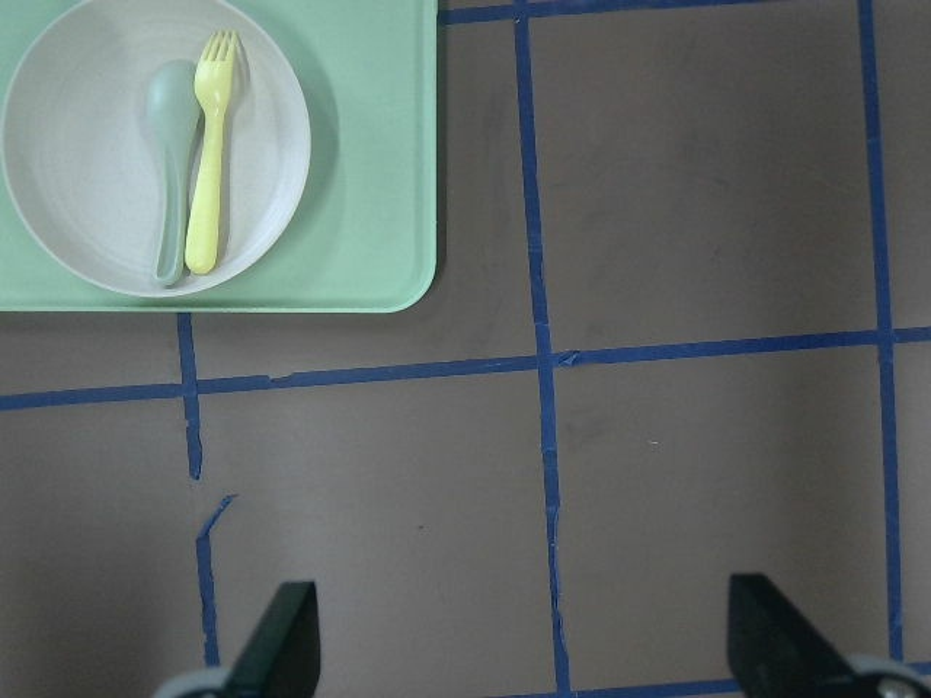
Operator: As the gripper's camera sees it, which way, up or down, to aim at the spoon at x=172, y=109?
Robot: Up
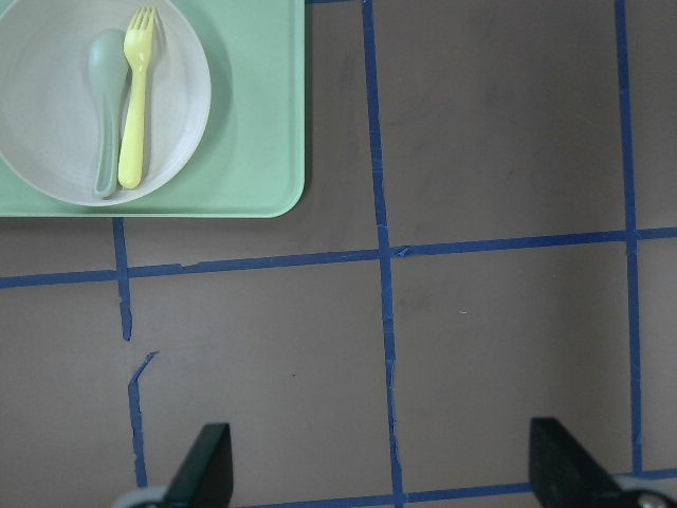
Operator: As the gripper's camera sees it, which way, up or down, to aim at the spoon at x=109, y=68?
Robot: Up
